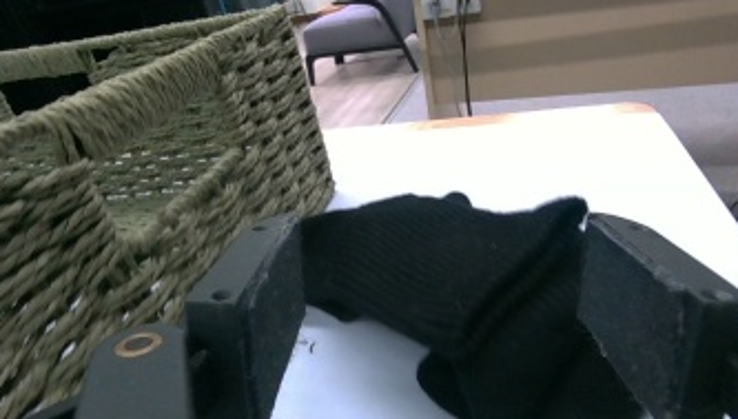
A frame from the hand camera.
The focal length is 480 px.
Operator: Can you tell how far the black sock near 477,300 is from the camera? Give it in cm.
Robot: From where the picture was taken, the black sock near 477,300 is about 13.5 centimeters away.
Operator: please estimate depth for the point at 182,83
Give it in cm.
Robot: The distance between the lens and the point at 182,83 is 19.0 centimeters.
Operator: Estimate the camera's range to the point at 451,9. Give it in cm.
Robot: From the lens, the point at 451,9 is about 139.7 centimeters away.
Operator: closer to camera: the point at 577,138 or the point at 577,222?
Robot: Checking the point at 577,138 against the point at 577,222, the one with less depth is the point at 577,222.
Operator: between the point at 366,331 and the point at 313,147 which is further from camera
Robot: Depth comparison of the point at 366,331 and the point at 313,147: the farther is the point at 313,147.
